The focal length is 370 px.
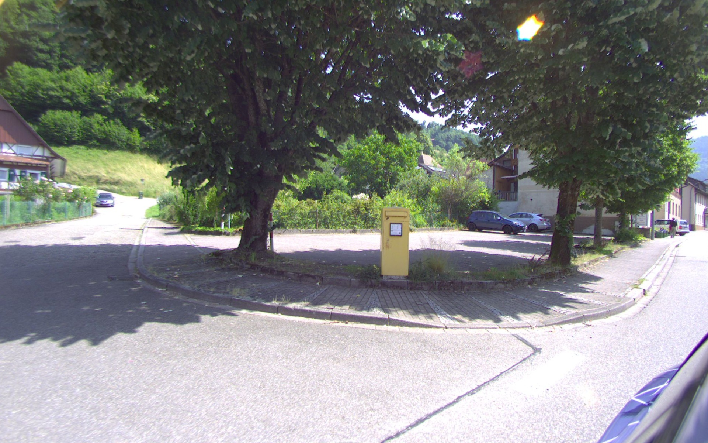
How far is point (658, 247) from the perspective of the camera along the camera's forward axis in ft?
59.2

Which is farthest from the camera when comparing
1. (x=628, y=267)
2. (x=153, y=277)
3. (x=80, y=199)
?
(x=80, y=199)

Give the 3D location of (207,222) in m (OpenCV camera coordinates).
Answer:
(-6.14, 0.22, 15.89)

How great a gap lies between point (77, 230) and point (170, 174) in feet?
35.5

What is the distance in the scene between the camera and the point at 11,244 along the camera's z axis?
10.7 m

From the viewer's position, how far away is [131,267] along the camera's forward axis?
8.06 meters

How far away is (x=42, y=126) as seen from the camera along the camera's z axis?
65.4m

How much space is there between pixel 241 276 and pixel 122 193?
191 ft

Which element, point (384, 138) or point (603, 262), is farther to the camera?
point (603, 262)

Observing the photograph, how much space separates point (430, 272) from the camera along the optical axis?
6735 millimetres

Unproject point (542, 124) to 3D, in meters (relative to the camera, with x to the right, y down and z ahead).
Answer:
(4.68, -2.17, 8.87)

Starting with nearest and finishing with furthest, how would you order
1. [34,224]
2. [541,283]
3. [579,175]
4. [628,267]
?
[541,283], [579,175], [628,267], [34,224]

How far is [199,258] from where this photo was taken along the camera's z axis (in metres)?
8.42

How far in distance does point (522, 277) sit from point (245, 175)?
5908 millimetres

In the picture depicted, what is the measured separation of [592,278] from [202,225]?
14309mm

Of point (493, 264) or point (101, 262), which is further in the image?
point (493, 264)

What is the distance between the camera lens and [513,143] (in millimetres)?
12200

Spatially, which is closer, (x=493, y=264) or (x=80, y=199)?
(x=493, y=264)

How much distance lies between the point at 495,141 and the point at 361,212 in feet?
31.8

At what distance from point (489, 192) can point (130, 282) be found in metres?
27.0

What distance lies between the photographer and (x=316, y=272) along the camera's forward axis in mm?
6955

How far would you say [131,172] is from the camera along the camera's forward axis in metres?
62.7

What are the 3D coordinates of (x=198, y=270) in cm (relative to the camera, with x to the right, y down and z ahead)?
(-302, 103, 734)
